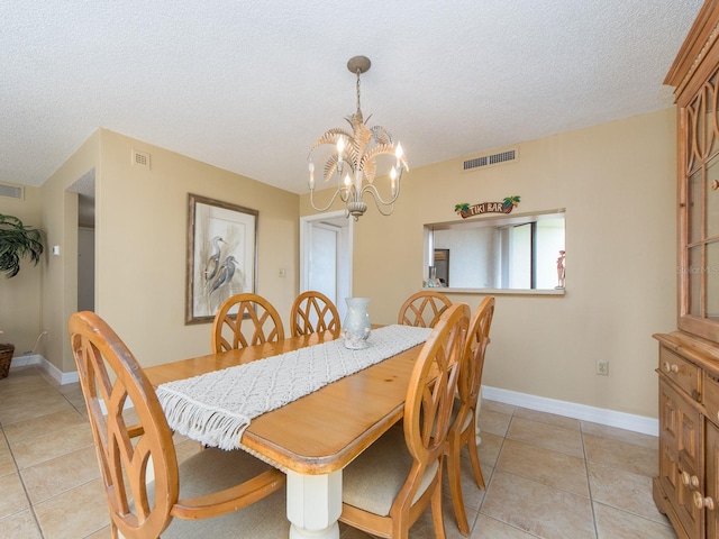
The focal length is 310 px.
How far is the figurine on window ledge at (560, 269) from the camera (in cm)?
261.3
